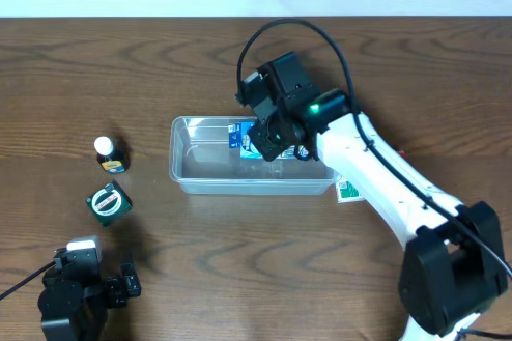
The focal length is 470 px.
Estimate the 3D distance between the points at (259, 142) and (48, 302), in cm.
38.7
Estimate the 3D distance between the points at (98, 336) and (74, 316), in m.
0.085
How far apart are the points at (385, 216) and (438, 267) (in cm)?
9.1
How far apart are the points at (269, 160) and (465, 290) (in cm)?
36.5
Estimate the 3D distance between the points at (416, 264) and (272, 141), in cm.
35.8
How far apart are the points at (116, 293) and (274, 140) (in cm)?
34.2
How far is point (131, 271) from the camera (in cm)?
73.6
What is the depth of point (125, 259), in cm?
74.8
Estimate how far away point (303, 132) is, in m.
0.596
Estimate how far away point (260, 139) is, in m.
0.759
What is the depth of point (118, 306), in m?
0.745
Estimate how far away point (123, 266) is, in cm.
73.0
